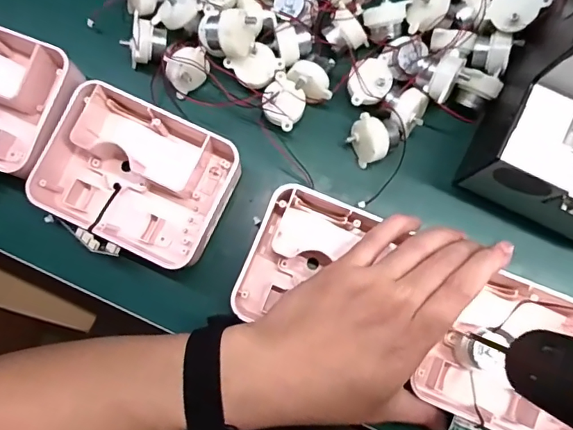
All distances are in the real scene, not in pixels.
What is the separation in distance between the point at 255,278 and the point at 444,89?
0.627ft

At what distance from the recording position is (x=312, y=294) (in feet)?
0.973

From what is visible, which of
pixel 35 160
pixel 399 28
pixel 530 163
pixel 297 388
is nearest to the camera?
pixel 297 388

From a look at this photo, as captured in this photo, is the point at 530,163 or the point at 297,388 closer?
the point at 297,388

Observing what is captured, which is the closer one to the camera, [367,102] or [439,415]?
[439,415]

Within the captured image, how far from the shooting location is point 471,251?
301 mm

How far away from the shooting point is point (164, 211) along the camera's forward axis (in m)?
0.358

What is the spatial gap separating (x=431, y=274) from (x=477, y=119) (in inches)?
5.69

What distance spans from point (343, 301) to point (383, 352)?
3.7 centimetres

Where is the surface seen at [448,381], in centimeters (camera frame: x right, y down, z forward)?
(11.5, 11.9, 34.4)

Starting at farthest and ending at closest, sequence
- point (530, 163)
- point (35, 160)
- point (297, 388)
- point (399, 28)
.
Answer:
point (399, 28) → point (35, 160) → point (530, 163) → point (297, 388)

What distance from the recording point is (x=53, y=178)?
349mm

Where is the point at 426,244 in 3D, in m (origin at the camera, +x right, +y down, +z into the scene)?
(0.089, 0.019, 0.307)

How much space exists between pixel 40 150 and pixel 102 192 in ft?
0.173

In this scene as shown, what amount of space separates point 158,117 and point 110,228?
8.9cm

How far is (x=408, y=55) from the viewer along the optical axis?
354mm

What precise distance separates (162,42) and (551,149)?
0.915 feet

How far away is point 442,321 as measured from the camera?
279mm

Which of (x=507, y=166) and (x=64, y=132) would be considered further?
(x=64, y=132)

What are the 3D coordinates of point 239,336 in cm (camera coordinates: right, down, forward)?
(-2.7, 7.1, 27.9)

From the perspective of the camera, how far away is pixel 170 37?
367 millimetres

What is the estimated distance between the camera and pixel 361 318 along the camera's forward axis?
27.9 cm

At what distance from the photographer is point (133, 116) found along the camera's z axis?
0.368 metres
